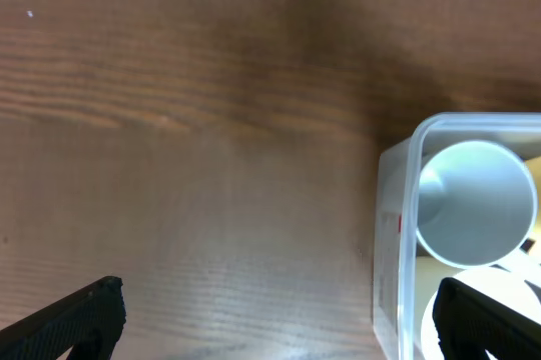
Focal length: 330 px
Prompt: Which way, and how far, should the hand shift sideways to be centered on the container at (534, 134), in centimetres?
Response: The left-right offset of the container at (534, 134) with respect to the end effector is 15.2 centimetres right.

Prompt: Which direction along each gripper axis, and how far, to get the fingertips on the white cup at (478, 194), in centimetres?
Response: The TCP reaches the white cup at (478, 194) after a tool-frame translation of 13.9 centimetres right, 3.5 centimetres down and 12.9 centimetres forward.

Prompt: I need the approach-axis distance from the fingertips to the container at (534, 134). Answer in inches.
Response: Looking down the gripper's axis, the fingertips are behind the container at (534, 134) by 4.5 inches.

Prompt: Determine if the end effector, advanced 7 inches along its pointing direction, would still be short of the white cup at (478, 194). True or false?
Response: false

